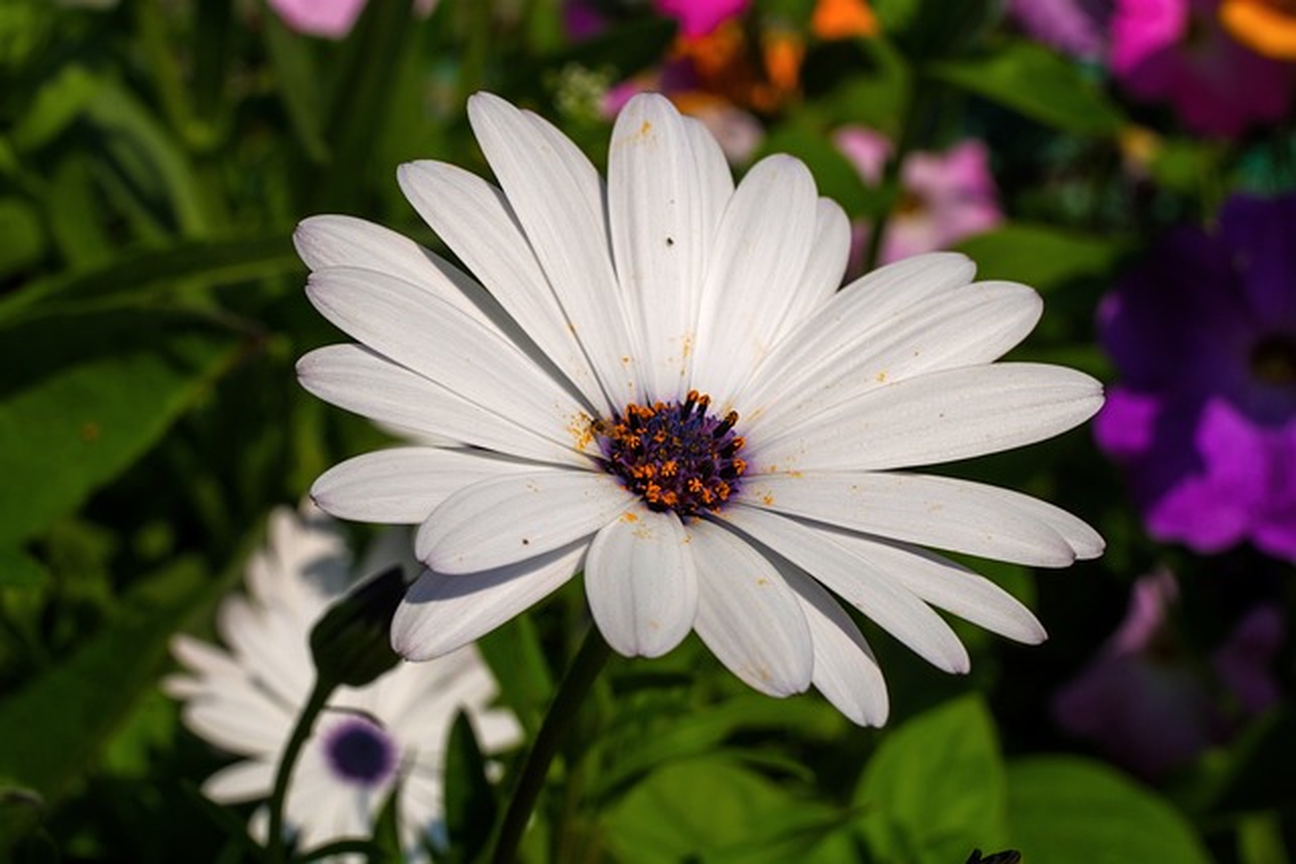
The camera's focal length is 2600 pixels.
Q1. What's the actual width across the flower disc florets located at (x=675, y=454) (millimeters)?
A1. ~13mm.

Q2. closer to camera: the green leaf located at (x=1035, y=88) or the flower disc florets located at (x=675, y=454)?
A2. The flower disc florets.

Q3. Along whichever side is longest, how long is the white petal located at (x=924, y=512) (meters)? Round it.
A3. ~0.03m.

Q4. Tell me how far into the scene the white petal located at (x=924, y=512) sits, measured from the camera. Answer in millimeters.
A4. ~209mm.

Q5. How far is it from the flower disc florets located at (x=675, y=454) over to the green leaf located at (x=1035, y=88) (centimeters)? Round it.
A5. ~14cm.

